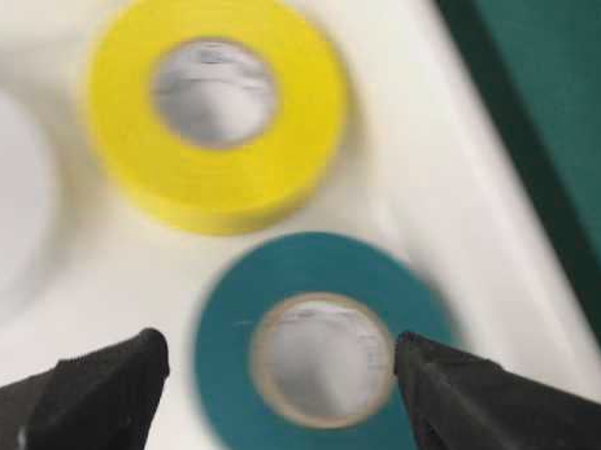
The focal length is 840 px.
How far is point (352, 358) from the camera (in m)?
0.25
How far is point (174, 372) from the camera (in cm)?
24.3
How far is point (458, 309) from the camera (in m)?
0.25
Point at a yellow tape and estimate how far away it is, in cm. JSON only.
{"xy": [240, 188], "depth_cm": 24.3}
